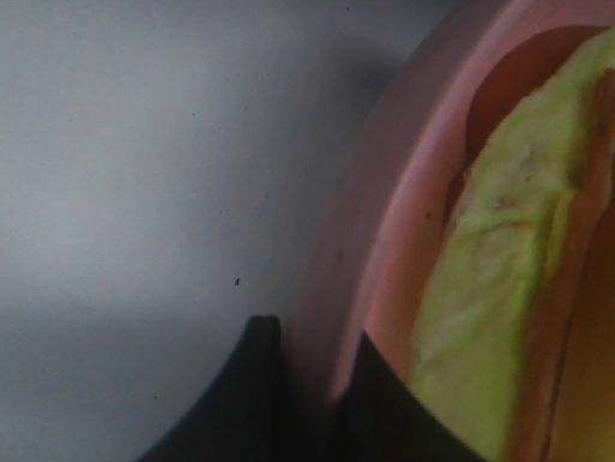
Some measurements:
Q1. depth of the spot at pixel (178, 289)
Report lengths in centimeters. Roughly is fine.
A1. Close to 21 centimeters.

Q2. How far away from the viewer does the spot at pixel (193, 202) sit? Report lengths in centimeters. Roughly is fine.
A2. 21 centimeters or so.

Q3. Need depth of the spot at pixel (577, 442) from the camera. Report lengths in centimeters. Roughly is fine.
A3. Approximately 13 centimeters.

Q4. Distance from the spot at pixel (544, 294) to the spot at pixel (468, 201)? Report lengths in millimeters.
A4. Somewhere around 26 millimeters.

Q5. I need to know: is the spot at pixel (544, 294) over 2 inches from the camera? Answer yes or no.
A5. Yes.

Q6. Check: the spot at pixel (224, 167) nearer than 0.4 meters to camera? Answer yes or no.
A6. Yes.

